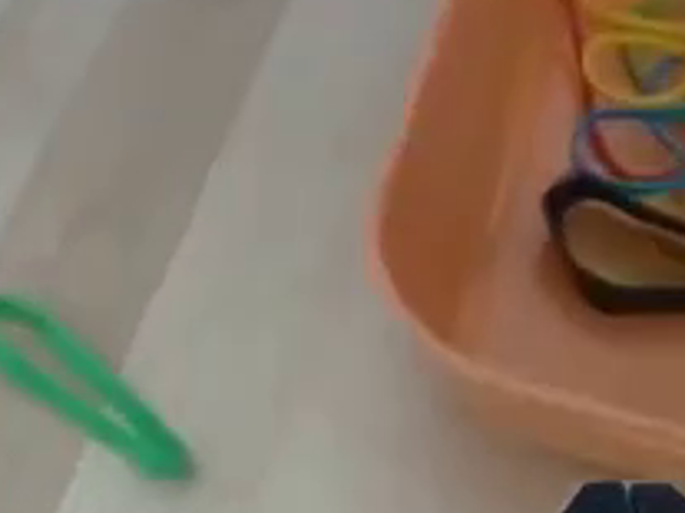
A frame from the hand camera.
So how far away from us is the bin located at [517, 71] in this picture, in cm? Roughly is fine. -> around 31 cm
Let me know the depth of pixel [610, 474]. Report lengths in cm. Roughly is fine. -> around 27 cm
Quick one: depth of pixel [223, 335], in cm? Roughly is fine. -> around 29 cm
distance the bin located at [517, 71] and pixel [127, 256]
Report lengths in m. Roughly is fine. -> around 0.12 m
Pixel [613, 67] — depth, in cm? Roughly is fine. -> around 31 cm
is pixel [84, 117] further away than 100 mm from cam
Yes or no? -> yes
